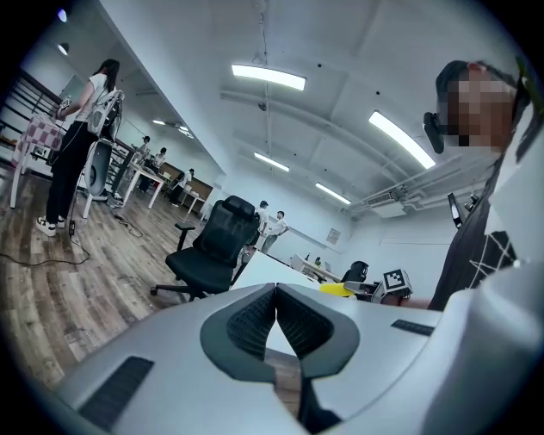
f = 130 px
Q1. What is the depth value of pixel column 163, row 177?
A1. 192.3 in

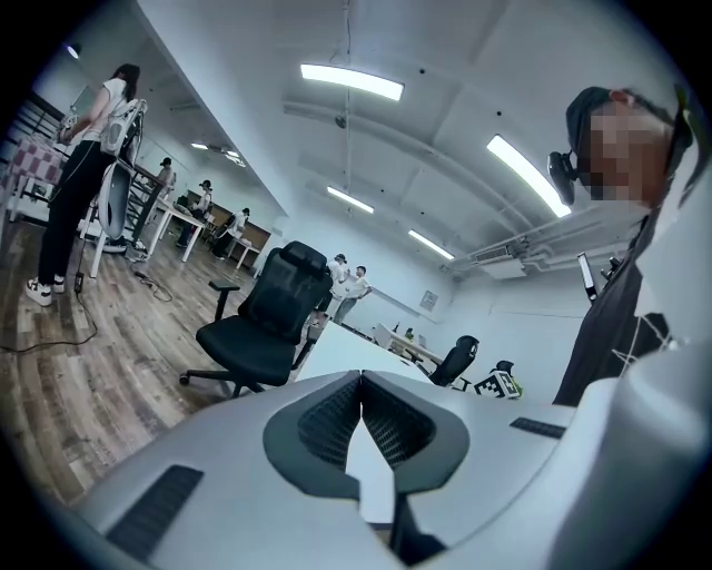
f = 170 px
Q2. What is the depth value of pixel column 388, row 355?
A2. 35.2 in

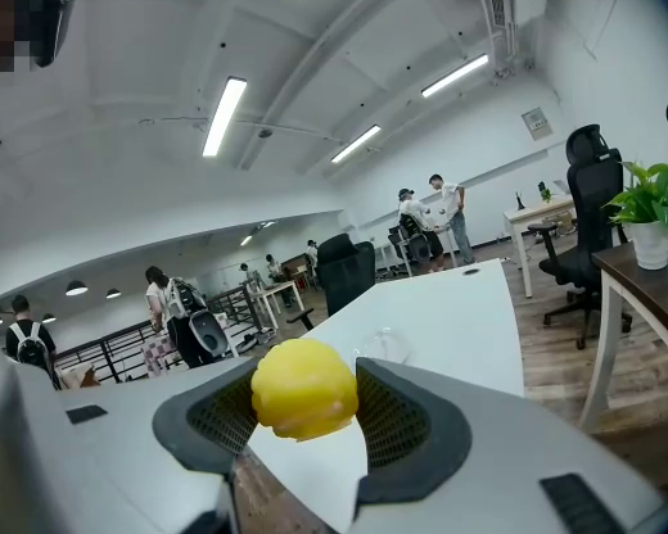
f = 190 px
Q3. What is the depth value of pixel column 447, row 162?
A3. 140.2 in

